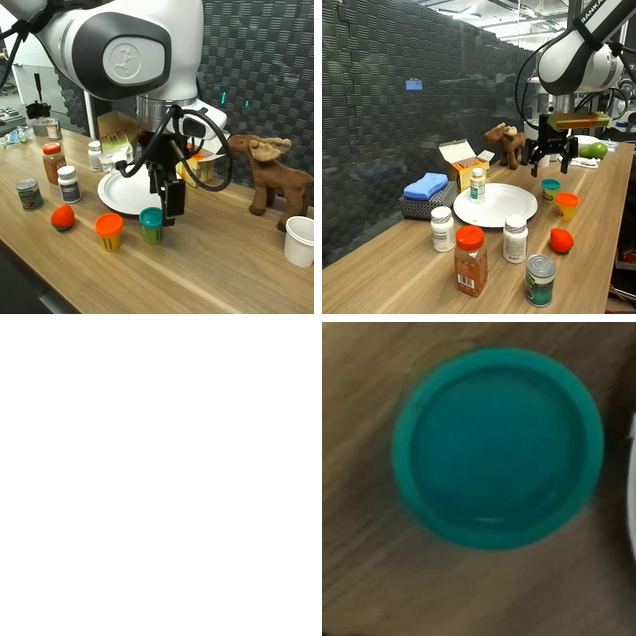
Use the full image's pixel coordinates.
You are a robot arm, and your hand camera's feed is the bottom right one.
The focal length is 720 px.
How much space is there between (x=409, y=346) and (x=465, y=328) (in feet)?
0.058

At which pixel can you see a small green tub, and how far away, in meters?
(498, 449), 0.176 meters

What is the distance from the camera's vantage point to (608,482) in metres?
0.241

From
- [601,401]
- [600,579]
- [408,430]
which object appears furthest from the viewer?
[600,579]

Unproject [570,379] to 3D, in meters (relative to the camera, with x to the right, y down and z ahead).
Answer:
(0.021, -0.023, 0.170)

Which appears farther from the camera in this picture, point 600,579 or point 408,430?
point 600,579

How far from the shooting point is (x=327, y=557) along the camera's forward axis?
9.15 inches

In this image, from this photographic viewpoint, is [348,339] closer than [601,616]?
Yes

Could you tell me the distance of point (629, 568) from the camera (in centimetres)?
25.3

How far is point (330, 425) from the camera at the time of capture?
218 millimetres

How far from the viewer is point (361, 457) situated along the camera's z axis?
22.3 cm

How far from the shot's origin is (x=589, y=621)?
25.7 centimetres

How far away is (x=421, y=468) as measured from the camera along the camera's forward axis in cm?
17.4

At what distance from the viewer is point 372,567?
236 millimetres

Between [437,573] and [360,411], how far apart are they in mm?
61

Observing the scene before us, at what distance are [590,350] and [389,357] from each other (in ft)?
0.203

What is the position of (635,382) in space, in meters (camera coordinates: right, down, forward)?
(0.048, -0.030, 0.231)

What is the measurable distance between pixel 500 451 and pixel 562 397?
0.78 inches
